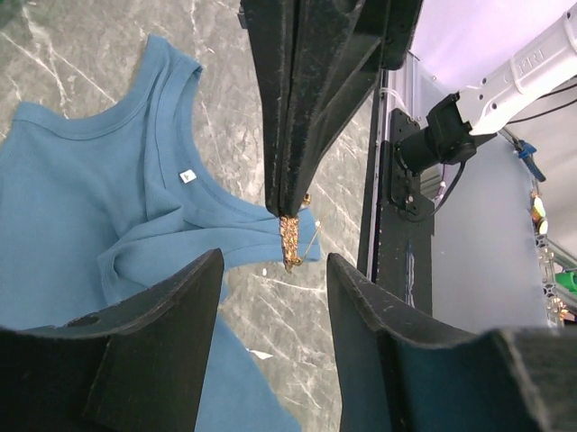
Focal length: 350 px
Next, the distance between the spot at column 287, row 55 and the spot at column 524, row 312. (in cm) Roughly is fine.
Around 78 cm.

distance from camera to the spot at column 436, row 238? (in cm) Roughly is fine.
I'd say 60 cm.

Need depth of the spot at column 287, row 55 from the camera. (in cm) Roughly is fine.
11 cm, roughly.

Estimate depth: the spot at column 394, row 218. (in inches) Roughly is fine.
The camera is 22 in from the spot at column 394, row 218.

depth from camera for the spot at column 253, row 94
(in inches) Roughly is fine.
Close to 18 in.

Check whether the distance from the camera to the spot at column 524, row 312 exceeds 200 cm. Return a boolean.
false

